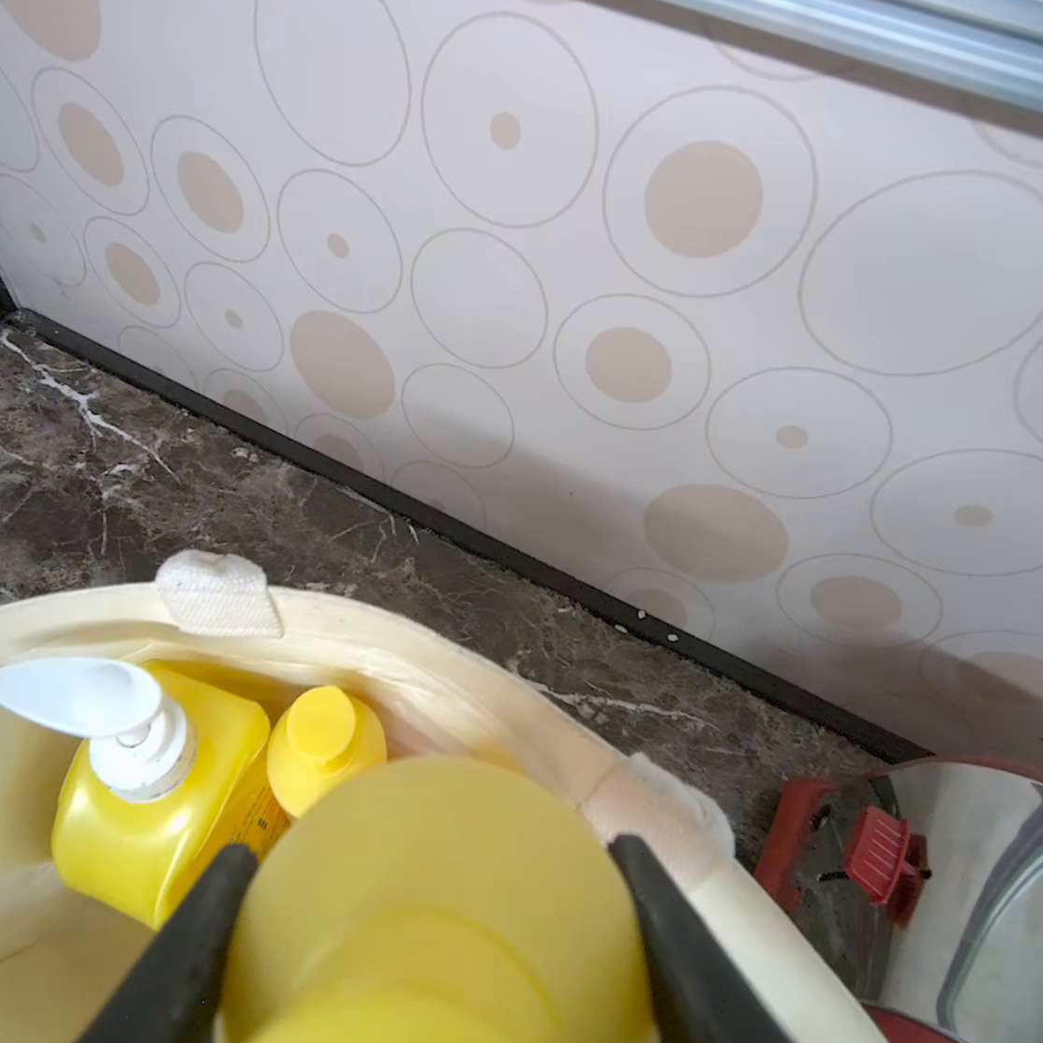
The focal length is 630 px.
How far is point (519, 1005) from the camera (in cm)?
6.1
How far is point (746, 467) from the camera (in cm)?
43.7
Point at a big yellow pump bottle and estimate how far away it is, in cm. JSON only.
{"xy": [437, 931], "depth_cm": 6.4}
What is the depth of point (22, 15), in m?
0.437
